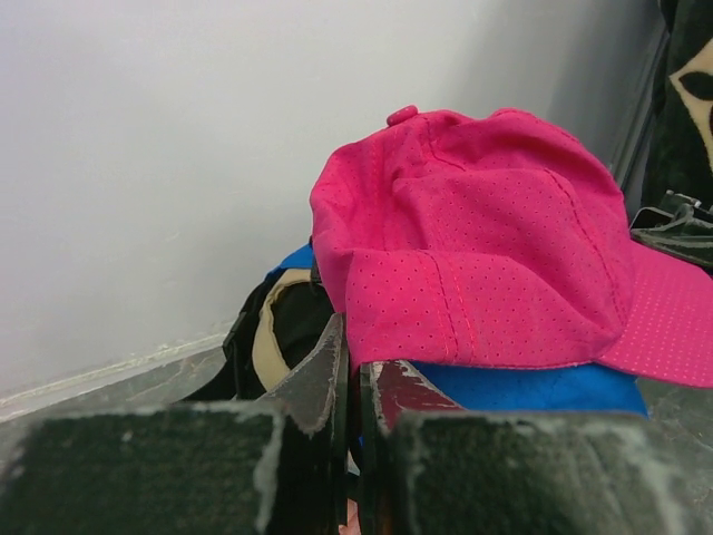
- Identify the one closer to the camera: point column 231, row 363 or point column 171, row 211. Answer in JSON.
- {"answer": "point column 231, row 363"}
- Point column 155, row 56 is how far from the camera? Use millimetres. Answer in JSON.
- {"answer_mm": 340}
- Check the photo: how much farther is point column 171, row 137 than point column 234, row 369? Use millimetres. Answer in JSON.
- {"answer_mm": 167}
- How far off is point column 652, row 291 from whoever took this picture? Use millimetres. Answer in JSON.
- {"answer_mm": 199}
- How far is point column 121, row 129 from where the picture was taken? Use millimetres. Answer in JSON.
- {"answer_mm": 355}
